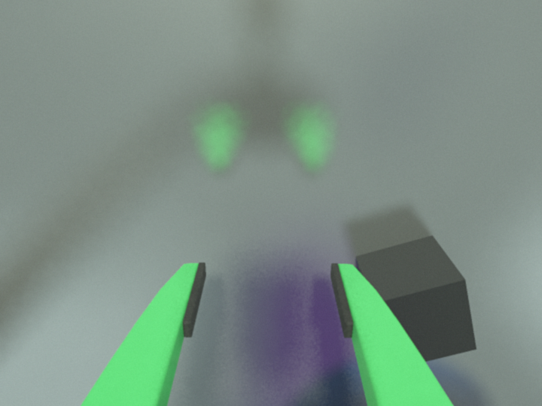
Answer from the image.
Which is nearer to the camera, would you say: the block at (423, 295) or pixel (159, 266)?
Answer:
the block at (423, 295)
Which is nearer to the camera, would you say: pixel (230, 318) or pixel (340, 129)?
Answer:
pixel (340, 129)
Which is nearer to the camera, would you say: pixel (129, 183) or pixel (119, 400)?
Answer:
pixel (119, 400)
If you stretched a string from the block at (423, 295) straight to pixel (230, 318), how long would it be?
Answer:
~9 cm
